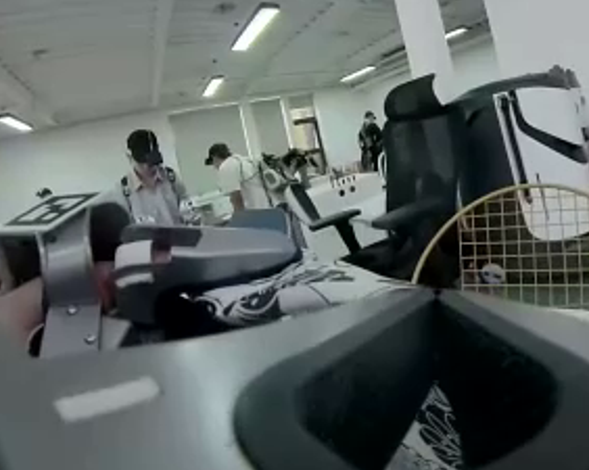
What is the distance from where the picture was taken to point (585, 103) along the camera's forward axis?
1442 mm

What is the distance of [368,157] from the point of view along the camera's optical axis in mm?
4982

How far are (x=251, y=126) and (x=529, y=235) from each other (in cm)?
527.1

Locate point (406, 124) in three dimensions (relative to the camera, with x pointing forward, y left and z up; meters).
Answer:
(1.209, -0.445, 0.453)

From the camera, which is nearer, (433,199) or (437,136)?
(433,199)

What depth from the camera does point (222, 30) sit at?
328.4 centimetres

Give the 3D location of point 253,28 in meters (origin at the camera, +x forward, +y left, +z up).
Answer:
(2.741, 0.527, 1.880)

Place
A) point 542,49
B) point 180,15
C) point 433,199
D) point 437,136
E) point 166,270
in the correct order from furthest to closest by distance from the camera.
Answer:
point 180,15
point 542,49
point 437,136
point 433,199
point 166,270

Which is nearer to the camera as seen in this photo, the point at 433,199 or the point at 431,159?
the point at 433,199

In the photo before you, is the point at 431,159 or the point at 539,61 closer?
the point at 431,159

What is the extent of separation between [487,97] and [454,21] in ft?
12.03

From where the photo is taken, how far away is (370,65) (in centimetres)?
453.0

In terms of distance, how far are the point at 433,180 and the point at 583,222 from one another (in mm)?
781

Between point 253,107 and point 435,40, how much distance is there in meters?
4.40

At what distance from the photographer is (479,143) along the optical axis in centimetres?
122.5

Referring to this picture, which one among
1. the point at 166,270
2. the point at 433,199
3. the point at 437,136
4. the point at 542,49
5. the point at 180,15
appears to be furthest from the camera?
the point at 180,15

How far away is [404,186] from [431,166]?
0.18 metres

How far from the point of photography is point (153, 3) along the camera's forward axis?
7.935 ft

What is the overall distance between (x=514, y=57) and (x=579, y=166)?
148.8 centimetres

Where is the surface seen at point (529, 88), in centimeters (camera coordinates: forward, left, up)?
(97.3, -96.2, 59.2)

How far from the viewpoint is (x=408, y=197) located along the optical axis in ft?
4.06

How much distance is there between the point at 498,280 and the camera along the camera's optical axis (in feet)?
4.58

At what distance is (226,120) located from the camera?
587.2 cm
